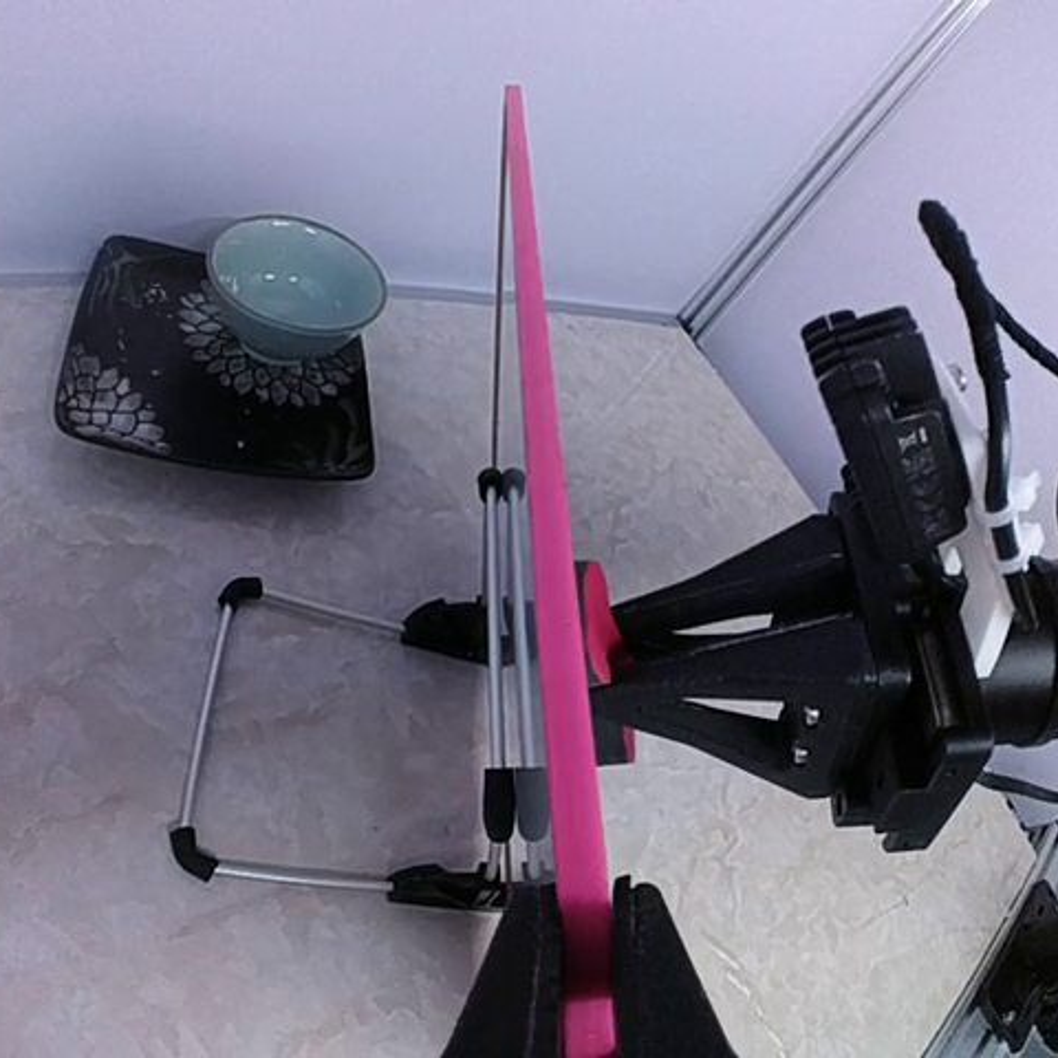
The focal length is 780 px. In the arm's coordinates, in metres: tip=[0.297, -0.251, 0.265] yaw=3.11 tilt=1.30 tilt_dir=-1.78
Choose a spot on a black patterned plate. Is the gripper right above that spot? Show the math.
Black patterned plate: pixel (162, 384)
Where the gripper would land: (245, 1044)
Error right in the picture ≈ -0.141 m
Error up in the picture ≈ 0.327 m
Picture right, in the arm's axes = (cos(yaw), sin(yaw)) = (cos(3.11), sin(3.11)) = (-1.000, 0.032)
Picture up, in the arm's axes = (-sin(yaw), cos(yaw)) = (-0.032, -1.000)
Move = error right × picture right + error up × picture up = -0.141 × (-1.000, 0.032) + 0.327 × (-0.032, -1.000) = (0.131, -0.332) m
Goal = tip + move = (0.297, -0.251) + (0.131, -0.332) = (0.428, -0.583) m
Distance to move = √(0.131² + (-0.332)²) = 0.357 m
Lined up (within 0.02 m)? 0.357 ≥ 0.02, so no
